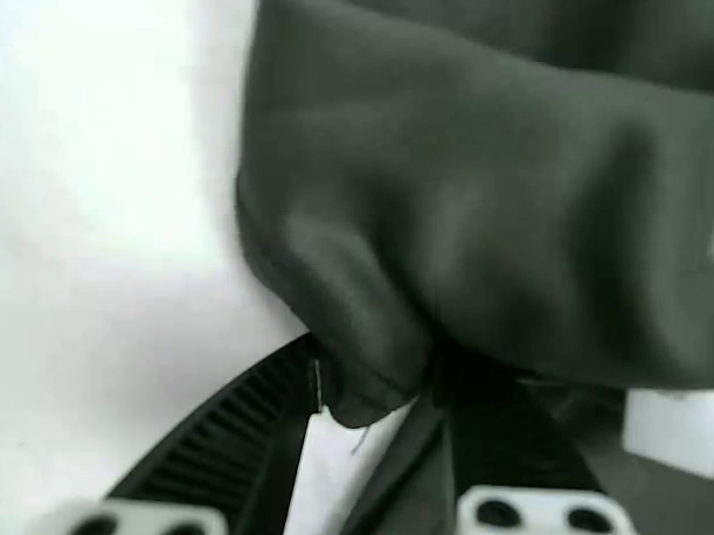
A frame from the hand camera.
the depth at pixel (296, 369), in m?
Maybe 0.115 meters.
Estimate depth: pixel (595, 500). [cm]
Somewhere near 7.7 centimeters.
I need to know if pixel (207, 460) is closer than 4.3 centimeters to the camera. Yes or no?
No
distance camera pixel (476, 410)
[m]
Estimated at 0.101 meters.
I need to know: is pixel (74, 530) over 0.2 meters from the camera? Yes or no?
No
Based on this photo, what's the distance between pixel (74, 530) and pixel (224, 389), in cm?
Just about 3.8 centimeters.
